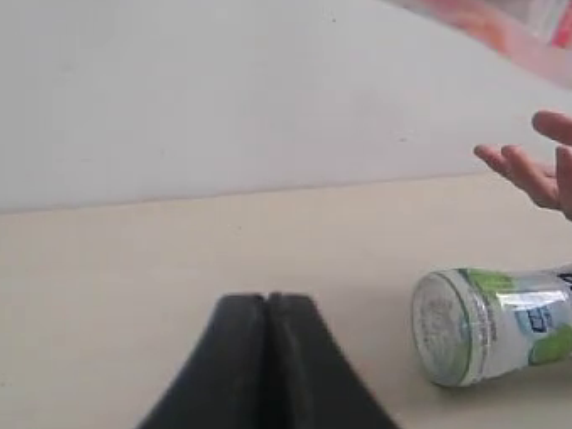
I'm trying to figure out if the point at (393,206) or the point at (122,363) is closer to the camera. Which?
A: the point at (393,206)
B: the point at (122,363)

B

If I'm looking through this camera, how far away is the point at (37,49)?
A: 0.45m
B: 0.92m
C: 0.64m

C

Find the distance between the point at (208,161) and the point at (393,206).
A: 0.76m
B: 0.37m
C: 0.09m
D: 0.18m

D

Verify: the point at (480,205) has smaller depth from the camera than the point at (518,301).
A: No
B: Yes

A

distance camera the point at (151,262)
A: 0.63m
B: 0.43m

A

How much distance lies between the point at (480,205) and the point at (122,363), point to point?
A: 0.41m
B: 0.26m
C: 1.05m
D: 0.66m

A

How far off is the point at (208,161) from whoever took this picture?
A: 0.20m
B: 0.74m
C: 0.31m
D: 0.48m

B

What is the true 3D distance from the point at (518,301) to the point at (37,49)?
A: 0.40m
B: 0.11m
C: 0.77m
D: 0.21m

A

